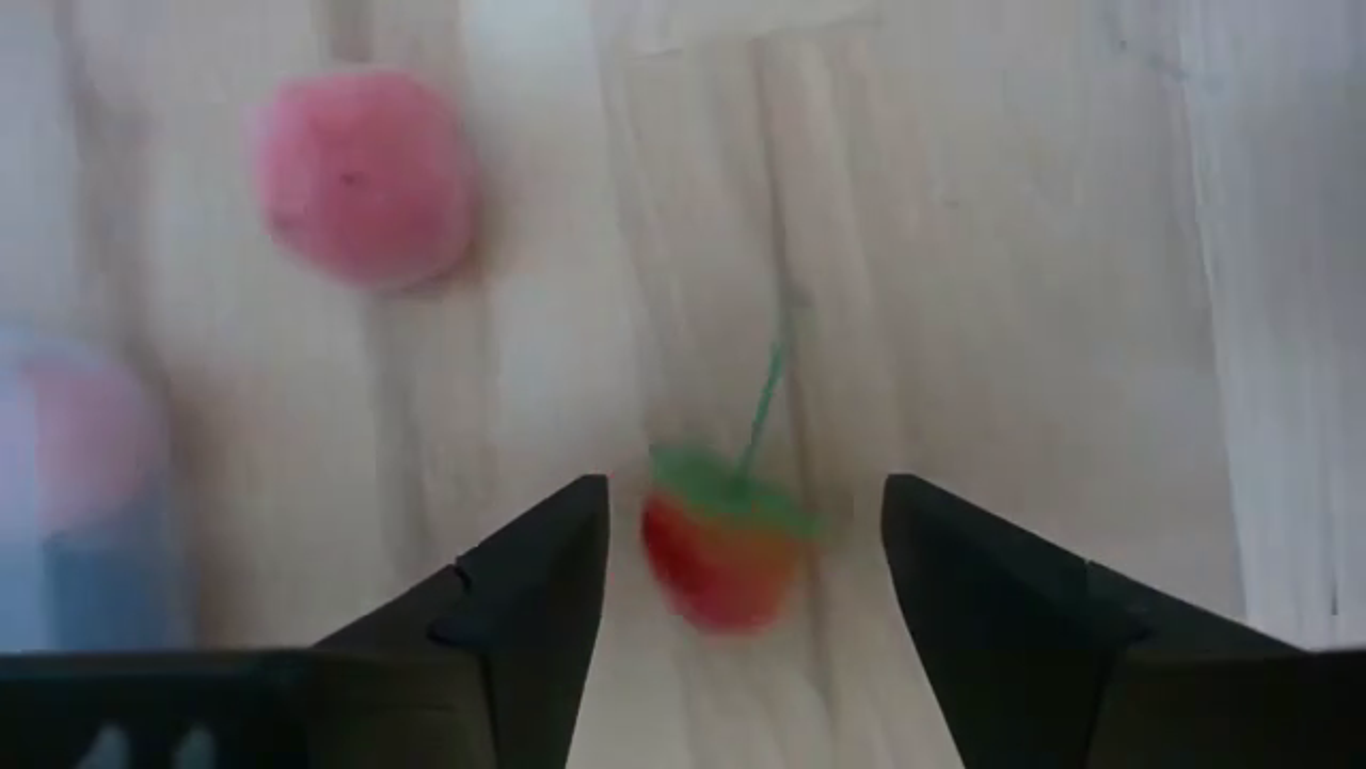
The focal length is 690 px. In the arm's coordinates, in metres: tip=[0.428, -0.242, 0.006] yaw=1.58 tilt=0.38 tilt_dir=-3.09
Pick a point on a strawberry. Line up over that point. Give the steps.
Strawberry: pixel (720, 565)
Going straight down, the gripper lands at: (750, 507)
Gap right in the image ≈ -0.005 m
Gap up in the image ≈ -0.010 m
Image right, in the arm's axes = (cos(yaw), sin(yaw)) = (cos(1.58), sin(1.58)) = (-0.009, 1.000)
Image up, in the arm's axes = (-sin(yaw), cos(yaw)) = (-1.000, -0.009)
Move = gap right * image right + gap up * image up = -0.005 * (-0.009, 1.000) + (-0.010) * (-1.000, -0.009) = (0.010, -0.005) m
Target = tip + move = (0.428, -0.242) + (0.010, -0.005) = (0.438, -0.247) m
Length of the move = sqrt(0.010^2 + (-0.005)^2) = 0.011 m
Lined up already (within 0.02 m)? 0.011 < 0.02, so yes
